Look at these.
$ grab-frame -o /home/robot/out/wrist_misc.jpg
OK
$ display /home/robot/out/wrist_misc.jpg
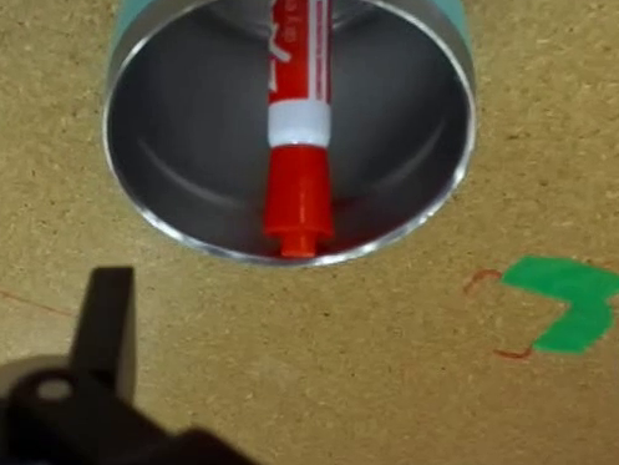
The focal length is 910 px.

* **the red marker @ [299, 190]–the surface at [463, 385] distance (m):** 0.278
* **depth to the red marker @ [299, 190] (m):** 0.232
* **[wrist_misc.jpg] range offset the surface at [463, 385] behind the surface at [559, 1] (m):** 0.168
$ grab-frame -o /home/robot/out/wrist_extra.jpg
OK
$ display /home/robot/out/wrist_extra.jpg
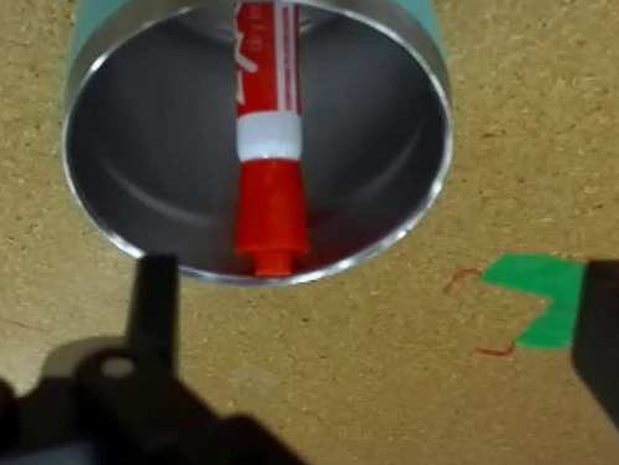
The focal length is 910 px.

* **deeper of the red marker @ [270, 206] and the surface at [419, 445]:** surface at [419, 445]
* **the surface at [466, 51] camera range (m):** 0.322
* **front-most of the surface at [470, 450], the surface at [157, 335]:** surface at [157, 335]
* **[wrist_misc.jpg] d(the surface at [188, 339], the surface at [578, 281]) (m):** 0.187
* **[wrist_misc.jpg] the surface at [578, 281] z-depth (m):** 0.421
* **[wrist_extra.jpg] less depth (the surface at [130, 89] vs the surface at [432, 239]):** surface at [130, 89]
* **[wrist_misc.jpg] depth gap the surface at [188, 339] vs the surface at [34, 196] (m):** 0.074
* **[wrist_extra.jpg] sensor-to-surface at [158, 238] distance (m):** 0.227
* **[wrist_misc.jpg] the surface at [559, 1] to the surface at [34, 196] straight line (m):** 0.224
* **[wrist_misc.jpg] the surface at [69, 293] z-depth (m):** 0.434
